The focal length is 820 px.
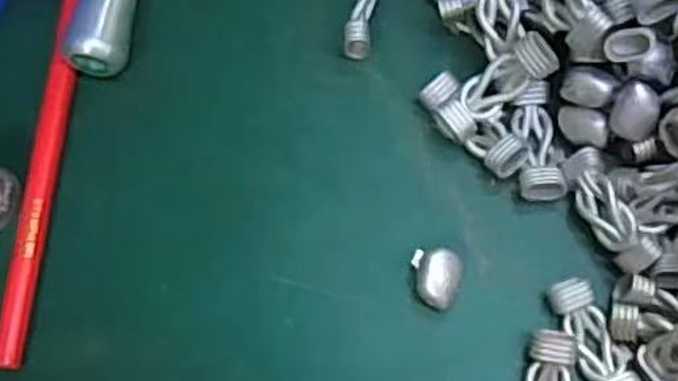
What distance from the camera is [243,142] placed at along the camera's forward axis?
30.3 centimetres

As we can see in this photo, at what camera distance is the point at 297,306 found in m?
0.286

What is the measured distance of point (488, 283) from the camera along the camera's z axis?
0.281 m

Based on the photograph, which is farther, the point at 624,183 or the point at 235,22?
the point at 235,22

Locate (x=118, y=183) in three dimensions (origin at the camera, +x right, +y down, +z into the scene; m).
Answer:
(-0.080, -0.003, 0.303)

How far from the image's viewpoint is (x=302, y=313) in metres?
0.285

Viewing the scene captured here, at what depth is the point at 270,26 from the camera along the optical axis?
31.6 cm

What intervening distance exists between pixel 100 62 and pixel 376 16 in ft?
0.335

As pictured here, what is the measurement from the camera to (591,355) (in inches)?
10.58

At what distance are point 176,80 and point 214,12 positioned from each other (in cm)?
3.1

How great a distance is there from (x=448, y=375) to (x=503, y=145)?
82 millimetres

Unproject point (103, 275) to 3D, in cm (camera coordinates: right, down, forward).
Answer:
(-8.3, 3.0, 29.5)

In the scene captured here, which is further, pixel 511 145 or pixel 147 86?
pixel 147 86

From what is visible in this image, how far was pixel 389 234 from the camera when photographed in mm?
291

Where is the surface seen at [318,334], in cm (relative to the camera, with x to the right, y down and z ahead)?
(-0.7, 5.0, 28.3)

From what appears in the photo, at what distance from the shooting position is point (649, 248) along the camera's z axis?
26.5 centimetres

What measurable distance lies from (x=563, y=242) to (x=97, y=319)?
16.6 cm

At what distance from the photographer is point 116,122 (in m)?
0.308

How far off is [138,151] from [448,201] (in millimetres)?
115

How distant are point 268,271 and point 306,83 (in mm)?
72
